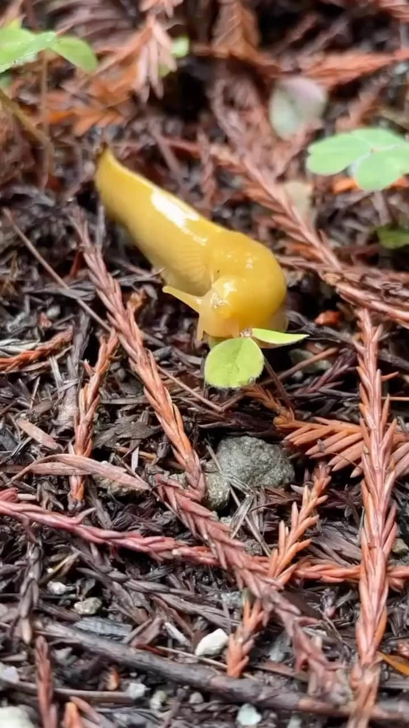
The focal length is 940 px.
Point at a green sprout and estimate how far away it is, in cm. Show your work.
Position in the image: (242, 358)
Edge pixels: (204, 379), (304, 333)
Apparent size = √((304 − 204)² + (379 − 333)²) = 110 px
Actual size ≈ 2.4 cm
Distance = focal length × actual size / apparent size = 940 × 2.4 / 110 = 20.5 cm
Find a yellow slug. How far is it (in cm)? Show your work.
Position in the image: (196, 255)
Edge pixels: (97, 169), (284, 329)
Apparent size = √((284 − 97)² + (329 − 169)²) = 246 px
Actual size ≈ 6.3 cm
Distance = focal length × actual size / apparent size = 940 × 6.3 / 246 = 24.1 cm
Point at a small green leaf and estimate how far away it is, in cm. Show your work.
Position in the image: (295, 104)
Edge pixels: (273, 128), (316, 82)
Apparent size = √((316 − 273)² + (128 − 82)²) = 63 px
Actual size ≈ 1.9 cm
Distance = focal length × actual size / apparent size = 940 × 1.9 / 63 = 28.3 cm
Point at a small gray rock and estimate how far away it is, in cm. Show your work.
Position in the image: (255, 462)
Edge pixels: (217, 450), (294, 475)
Apparent size = √((294 − 217)² + (475 − 450)²) = 81 px
Actual size ≈ 1.7 cm
Distance = focal length × actual size / apparent size = 940 × 1.7 / 81 = 19.7 cm
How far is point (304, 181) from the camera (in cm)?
26.5
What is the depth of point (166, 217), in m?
0.24
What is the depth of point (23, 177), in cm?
26.6
